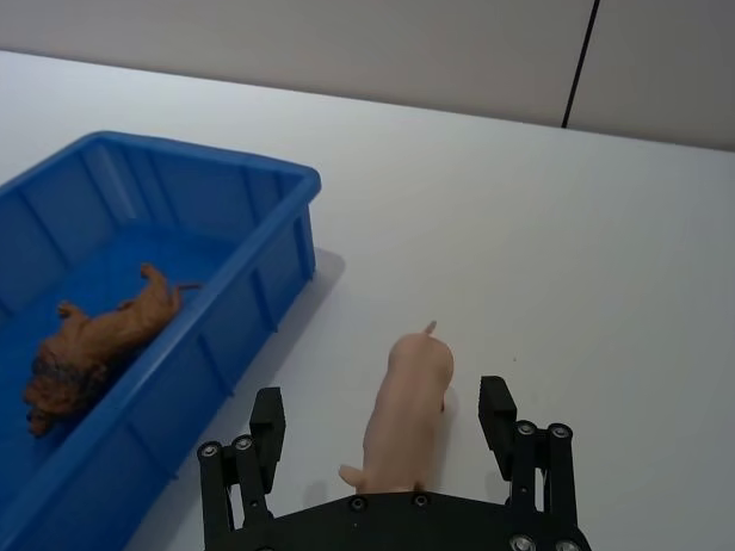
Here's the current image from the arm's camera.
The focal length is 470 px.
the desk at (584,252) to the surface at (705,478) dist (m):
0.16
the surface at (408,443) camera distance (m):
0.18
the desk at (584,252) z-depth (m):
0.32
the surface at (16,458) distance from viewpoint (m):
0.22
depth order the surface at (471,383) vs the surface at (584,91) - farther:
surface at (584,91)
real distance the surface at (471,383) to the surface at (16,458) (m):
0.23
